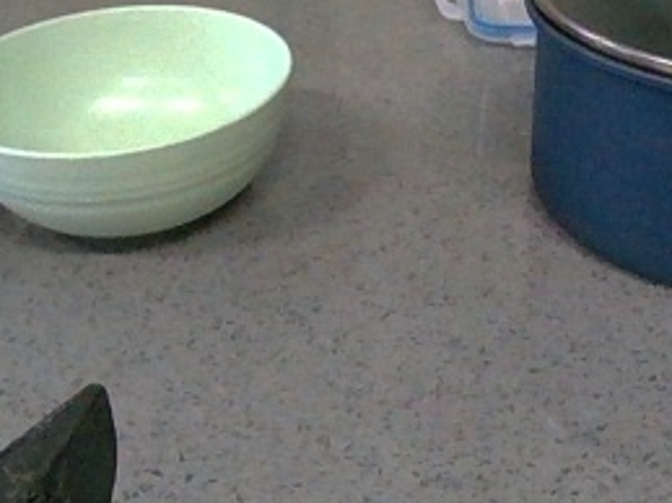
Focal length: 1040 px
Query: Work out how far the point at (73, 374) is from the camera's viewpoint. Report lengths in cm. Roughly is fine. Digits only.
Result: 34
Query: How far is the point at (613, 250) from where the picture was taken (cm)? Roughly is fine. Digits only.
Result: 37
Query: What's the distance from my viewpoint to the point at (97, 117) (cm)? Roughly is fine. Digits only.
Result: 45
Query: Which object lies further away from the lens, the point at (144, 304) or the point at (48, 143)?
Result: point at (48, 143)
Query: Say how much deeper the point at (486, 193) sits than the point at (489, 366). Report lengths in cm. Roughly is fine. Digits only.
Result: 9
